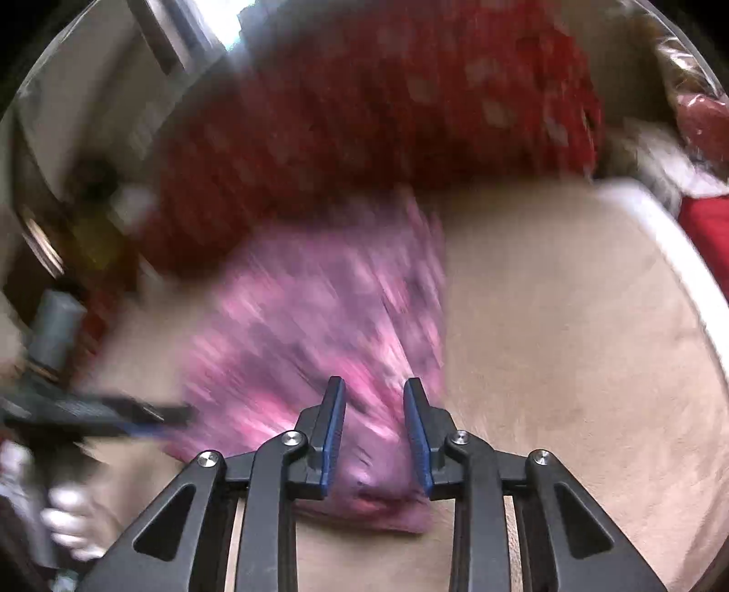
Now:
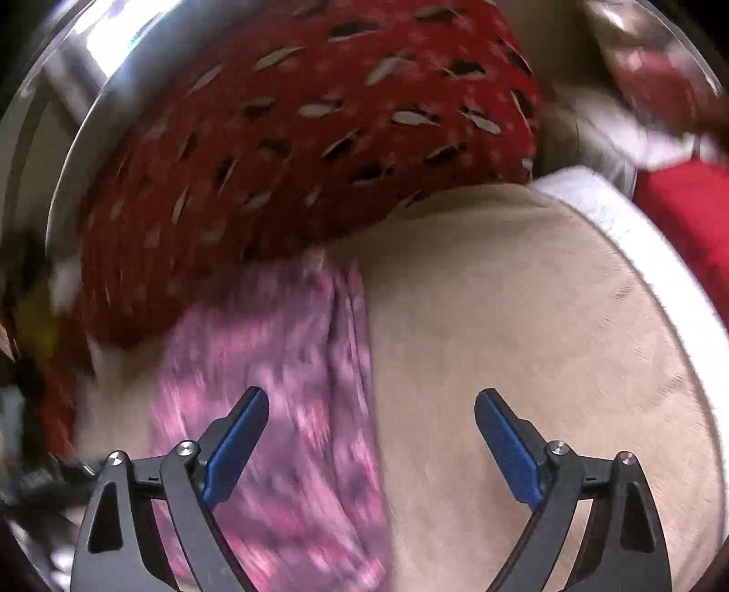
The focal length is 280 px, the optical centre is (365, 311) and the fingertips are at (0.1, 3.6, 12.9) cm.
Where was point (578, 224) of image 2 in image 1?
[627, 225]
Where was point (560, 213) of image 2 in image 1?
[612, 213]
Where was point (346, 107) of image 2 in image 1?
[441, 89]
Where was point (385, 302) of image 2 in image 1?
[458, 250]
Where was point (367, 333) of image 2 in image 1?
[444, 272]
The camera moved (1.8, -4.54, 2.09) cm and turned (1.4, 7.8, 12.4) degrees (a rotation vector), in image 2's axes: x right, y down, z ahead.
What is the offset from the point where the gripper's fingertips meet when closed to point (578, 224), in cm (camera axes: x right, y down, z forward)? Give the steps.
Same point in image 1: (627, 225)
Lens distortion: too large to triangulate
Depth by eye ≈ 14.1 cm
Right of the camera ≈ 14.3 cm
Down from the camera ≈ -5.9 cm
Offset = (right, down, depth) − fingertips = (14.3, -5.9, 14.1) − (0.1, 3.6, 12.9) = (14.2, -9.5, 1.2) cm
If I closed now, would that point be between the fingertips? no
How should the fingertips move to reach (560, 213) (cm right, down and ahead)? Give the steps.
Same point in image 1: (612, 213)
Lens distortion: too large to triangulate
Depth by eye ≈ 15.4 cm
Right of the camera ≈ 13.8 cm
Down from the camera ≈ -7.0 cm
Offset = (right, down, depth) − fingertips = (13.8, -7.0, 15.4) − (0.1, 3.6, 12.9) = (13.7, -10.6, 2.5) cm
If I closed now, would that point be between the fingertips? no
